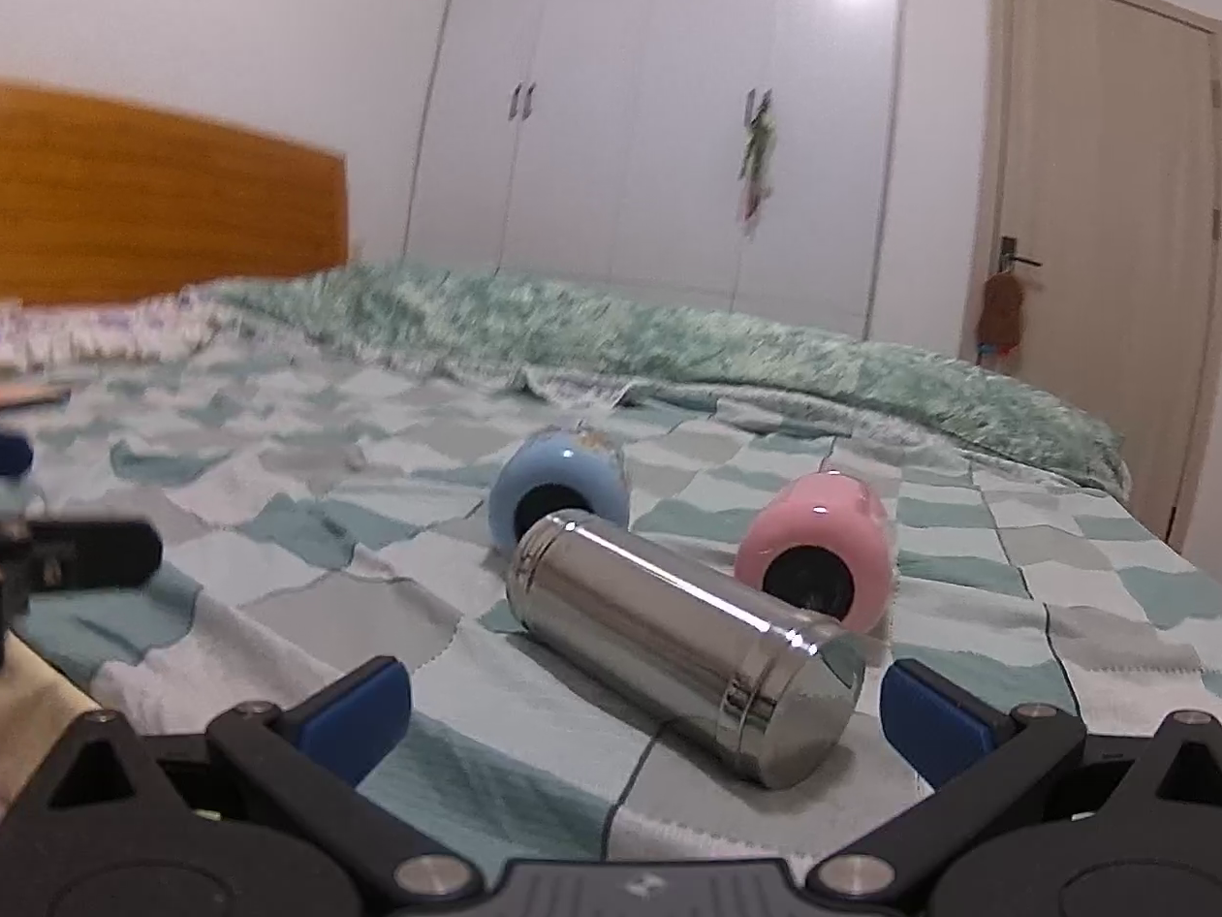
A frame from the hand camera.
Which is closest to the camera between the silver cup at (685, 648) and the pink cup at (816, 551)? The silver cup
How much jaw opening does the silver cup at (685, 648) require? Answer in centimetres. 6.0 cm
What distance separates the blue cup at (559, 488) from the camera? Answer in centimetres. 39.0 cm
